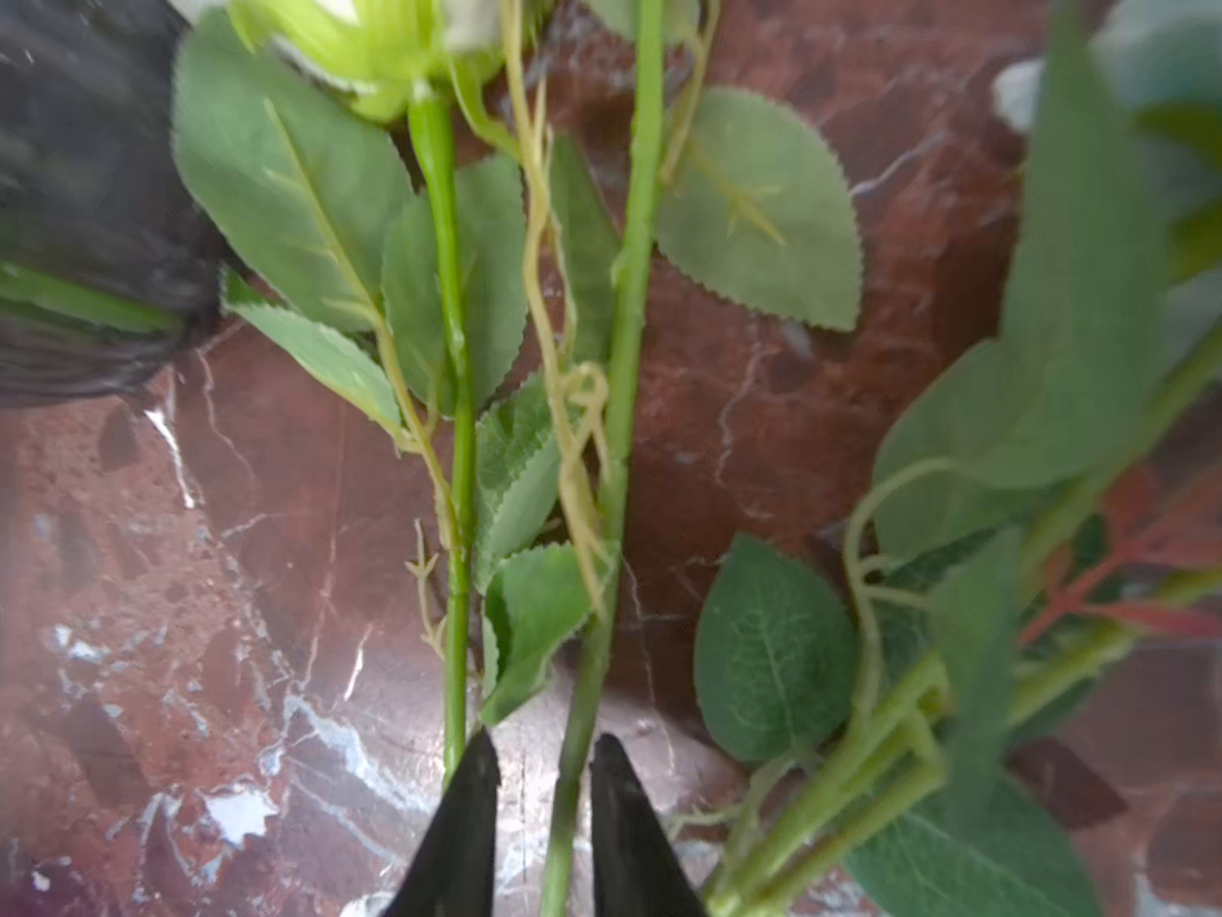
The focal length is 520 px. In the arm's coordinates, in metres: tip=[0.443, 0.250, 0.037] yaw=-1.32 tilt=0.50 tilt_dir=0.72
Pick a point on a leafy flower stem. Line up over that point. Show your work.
Leafy flower stem: at (431, 128)
Going straight down, the gripper lands at: (556, 697)
Error right in the picture: about -0.019 m
Error up in the picture: about 0.109 m
Picture right, in the arm's axes = (cos(yaw), sin(yaw)) = (cos(-1.32), sin(-1.32)) = (0.248, -0.969)
Picture up, in the arm's axes = (-sin(yaw), cos(yaw)) = (0.969, 0.248)
Move = error right * picture right + error up * picture up = -0.019 * (0.248, -0.969) + 0.109 * (0.969, 0.248) = (0.101, 0.045) m
New position = tip + move = (0.443, 0.250) + (0.101, 0.045) = (0.544, 0.295) m
Distance to move = sqrt(0.101^2 + 0.045^2) = 0.111 m
Already lined up (within 0.02 m)? 0.111 >= 0.02, so no
